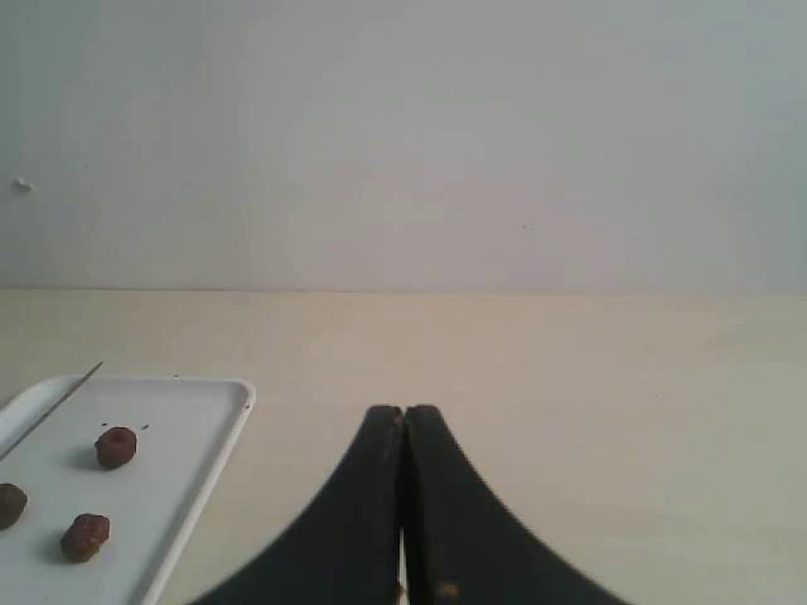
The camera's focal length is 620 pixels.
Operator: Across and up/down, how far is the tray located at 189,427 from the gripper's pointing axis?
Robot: 157 mm to the left, 200 mm down.
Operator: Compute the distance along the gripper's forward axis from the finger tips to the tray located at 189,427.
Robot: 305 mm.
